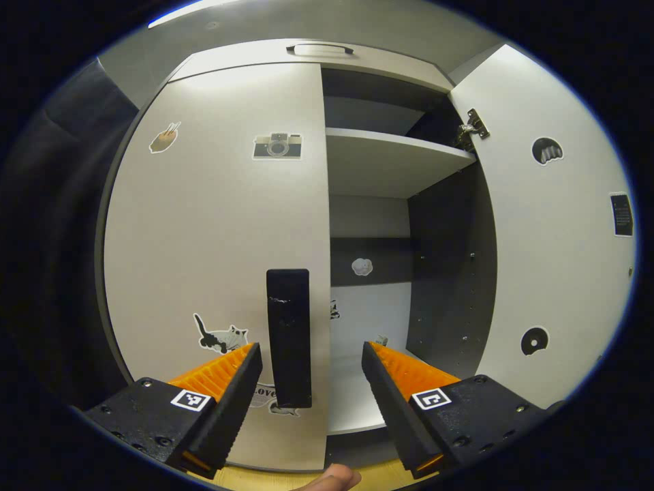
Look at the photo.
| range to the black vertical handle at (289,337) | 136 mm |
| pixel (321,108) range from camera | 192 mm |
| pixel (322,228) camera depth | 177 mm |
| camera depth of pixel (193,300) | 157 mm |
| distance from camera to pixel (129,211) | 151 mm |
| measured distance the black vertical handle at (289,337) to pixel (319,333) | 39 mm |
